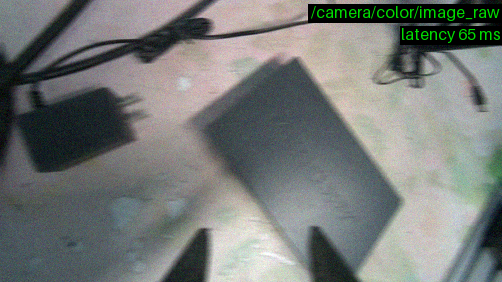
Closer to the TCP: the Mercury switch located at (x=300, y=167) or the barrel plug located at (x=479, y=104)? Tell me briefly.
My pick is the Mercury switch.
